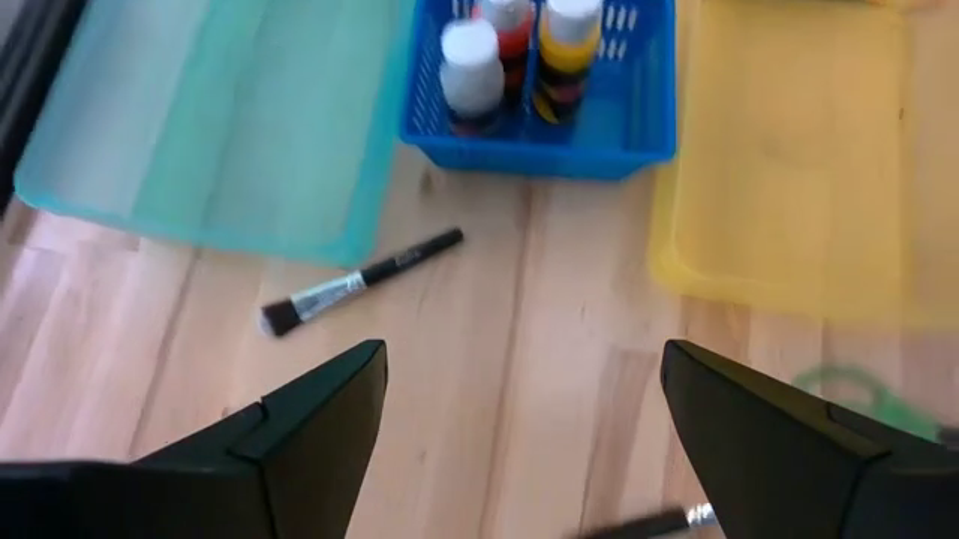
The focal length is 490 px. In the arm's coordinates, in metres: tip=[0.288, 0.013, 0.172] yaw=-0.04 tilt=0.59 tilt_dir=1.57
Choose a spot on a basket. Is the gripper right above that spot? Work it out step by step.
Basket: at (622, 132)
Where the gripper would land: (509, 381)
Gap right in the picture ~ 0.078 m
Gap up in the picture ~ 0.163 m
Picture right, in the arm's axes = (cos(yaw), sin(yaw)) = (cos(-0.04), sin(-0.04)) = (0.999, -0.040)
Picture up, in the arm's axes = (-sin(yaw), cos(yaw)) = (0.040, 0.999)
Move = gap right * picture right + gap up * picture up = 0.078 * (0.999, -0.040) + 0.163 * (0.040, 0.999) = (0.084, 0.160) m
New position = tip + move = (0.288, 0.013) + (0.084, 0.160) = (0.372, 0.173) m
Length of the move = sqrt(0.084**2 + 0.160**2) = 0.181 m
Lined up (within 0.02 m)? 0.181 >= 0.02, so no
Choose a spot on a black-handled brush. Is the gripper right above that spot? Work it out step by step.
Black-handled brush: at (360, 280)
Where the gripper would land: (509, 381)
Gap right in the picture ~ -0.091 m
Gap up in the picture ~ 0.060 m
Picture right, in the arm's axes = (cos(yaw), sin(yaw)) = (cos(-0.04), sin(-0.04)) = (0.999, -0.040)
Picture up, in the arm's axes = (-sin(yaw), cos(yaw)) = (0.040, 0.999)
Move = gap right * picture right + gap up * picture up = -0.091 * (0.999, -0.040) + 0.060 * (0.040, 0.999) = (-0.089, 0.064) m
New position = tip + move = (0.288, 0.013) + (-0.089, 0.064) = (0.199, 0.077) m
Length of the move = sqrt((-0.089)**2 + 0.064**2) = 0.110 m
Lined up (within 0.02 m)? 0.110 >= 0.02, so no
